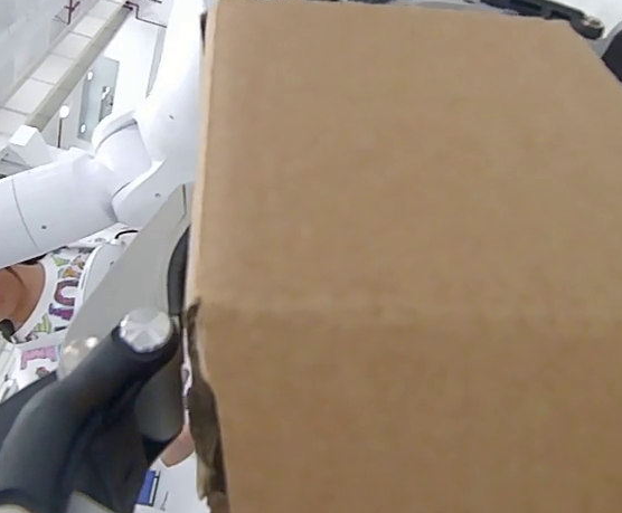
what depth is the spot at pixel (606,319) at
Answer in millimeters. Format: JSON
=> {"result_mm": 68}
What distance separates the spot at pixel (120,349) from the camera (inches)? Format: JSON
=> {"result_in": 3.2}
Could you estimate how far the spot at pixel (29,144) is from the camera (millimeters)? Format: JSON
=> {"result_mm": 5173}
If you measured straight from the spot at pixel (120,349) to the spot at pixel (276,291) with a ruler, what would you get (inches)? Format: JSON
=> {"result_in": 1.3}
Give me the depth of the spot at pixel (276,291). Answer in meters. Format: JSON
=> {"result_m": 0.063}
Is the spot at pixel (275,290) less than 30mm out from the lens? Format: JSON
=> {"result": false}
